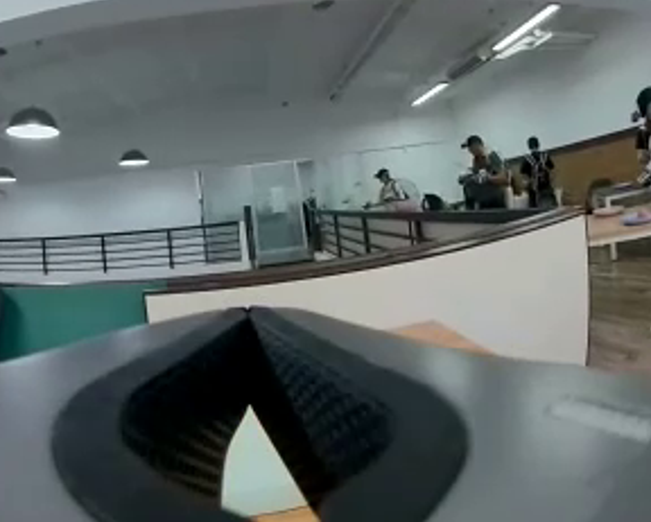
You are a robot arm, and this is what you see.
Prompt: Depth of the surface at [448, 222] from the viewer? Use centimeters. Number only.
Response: 248

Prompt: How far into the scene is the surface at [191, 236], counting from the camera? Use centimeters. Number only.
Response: 564

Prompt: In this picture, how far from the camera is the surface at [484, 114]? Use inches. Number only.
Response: 204

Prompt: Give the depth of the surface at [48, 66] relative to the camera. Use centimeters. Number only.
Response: 251

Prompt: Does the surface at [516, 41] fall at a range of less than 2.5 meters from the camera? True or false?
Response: False.

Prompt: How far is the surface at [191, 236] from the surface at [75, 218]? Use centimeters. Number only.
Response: 202

